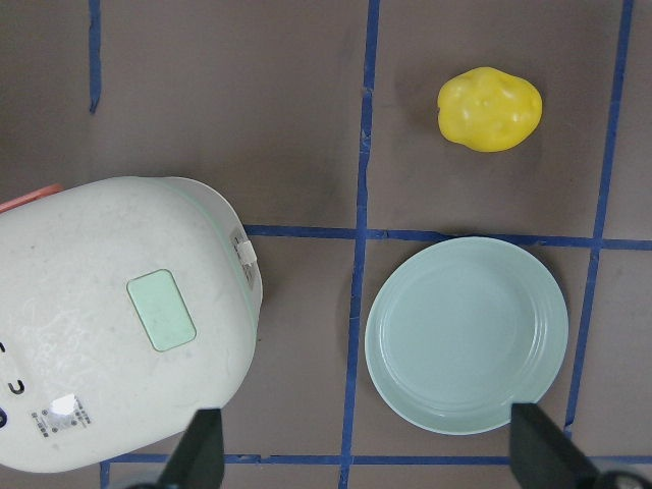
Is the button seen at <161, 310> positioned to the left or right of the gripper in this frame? Left.
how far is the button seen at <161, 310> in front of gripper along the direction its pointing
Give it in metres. 0.109m.
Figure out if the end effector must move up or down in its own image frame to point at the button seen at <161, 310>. Up.
